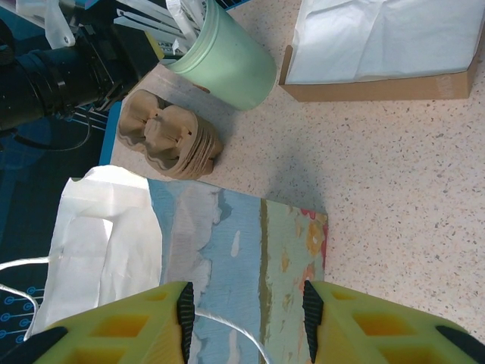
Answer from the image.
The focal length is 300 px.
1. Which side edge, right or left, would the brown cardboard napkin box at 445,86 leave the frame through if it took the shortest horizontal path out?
right
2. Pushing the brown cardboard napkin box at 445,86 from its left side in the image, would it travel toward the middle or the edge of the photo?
the edge
